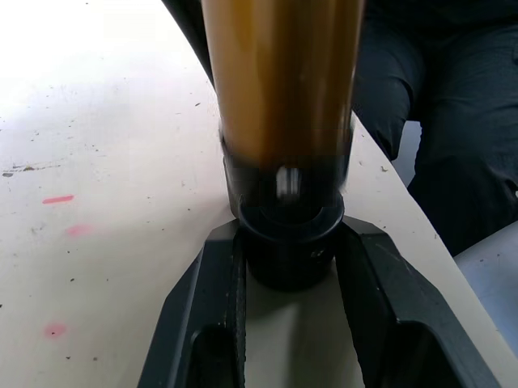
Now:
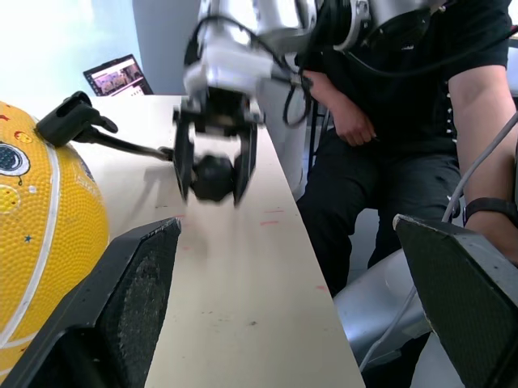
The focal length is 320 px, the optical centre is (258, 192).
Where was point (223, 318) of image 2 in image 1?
out of view
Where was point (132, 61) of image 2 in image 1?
out of view
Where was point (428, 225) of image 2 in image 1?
on the gripper
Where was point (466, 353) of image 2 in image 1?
on the gripper
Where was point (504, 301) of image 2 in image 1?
on the gripper
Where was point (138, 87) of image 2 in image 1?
out of view
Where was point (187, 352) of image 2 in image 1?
out of view
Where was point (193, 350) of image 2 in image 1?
out of view
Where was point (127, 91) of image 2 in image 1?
out of view
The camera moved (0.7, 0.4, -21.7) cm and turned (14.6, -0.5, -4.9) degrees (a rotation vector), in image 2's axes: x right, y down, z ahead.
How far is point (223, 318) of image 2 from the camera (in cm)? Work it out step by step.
Match in image 1: out of view, so can't triangulate
Depth ≈ 23.5 cm
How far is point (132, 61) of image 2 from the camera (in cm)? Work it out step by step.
Match in image 1: out of view, so can't triangulate
Depth ≈ 108.8 cm
